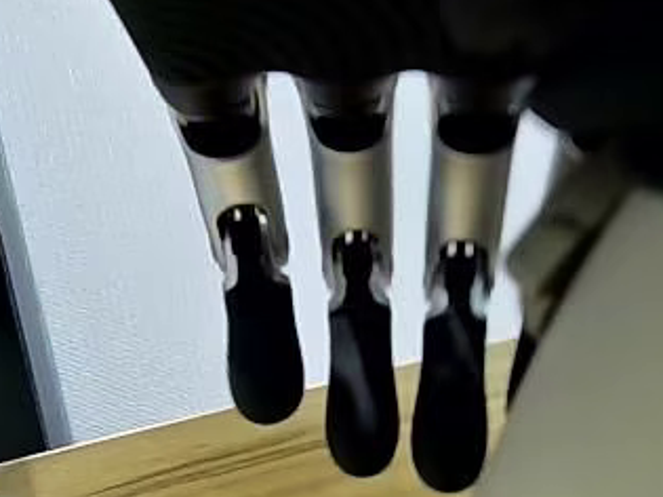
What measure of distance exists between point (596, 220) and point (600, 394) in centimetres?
1.9

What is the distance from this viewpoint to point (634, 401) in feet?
0.20

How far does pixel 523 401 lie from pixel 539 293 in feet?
0.04

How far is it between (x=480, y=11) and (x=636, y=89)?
0.01m

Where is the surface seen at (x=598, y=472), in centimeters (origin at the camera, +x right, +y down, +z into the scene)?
(2.8, 2.3, 6.4)

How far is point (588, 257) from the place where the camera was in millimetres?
69

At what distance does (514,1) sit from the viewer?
1.99 inches

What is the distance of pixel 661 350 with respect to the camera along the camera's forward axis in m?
0.06

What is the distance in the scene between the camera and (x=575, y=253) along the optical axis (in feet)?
0.23

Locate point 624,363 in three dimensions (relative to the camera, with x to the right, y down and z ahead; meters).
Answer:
(0.030, 0.011, 0.063)

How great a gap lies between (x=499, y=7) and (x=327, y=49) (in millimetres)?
19

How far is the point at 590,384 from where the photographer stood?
6.6 cm

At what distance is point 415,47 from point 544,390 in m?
0.04

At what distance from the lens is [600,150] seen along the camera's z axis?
65 millimetres

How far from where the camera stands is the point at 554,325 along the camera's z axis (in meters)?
0.07

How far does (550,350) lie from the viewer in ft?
0.23

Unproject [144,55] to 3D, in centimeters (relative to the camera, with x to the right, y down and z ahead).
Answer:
(-1.7, -1.8, 7.3)
